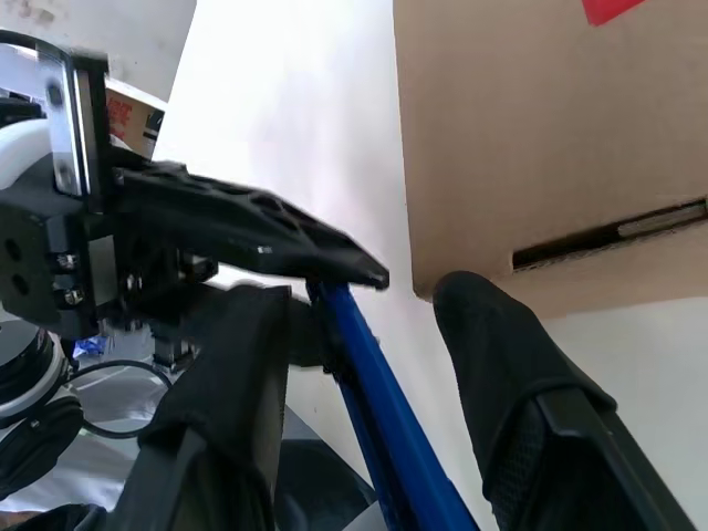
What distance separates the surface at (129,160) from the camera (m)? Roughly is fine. 0.13m.
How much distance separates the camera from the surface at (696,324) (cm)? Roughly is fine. 12cm.
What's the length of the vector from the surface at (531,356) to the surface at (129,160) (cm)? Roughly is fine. 12cm.
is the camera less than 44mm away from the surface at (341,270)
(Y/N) N.
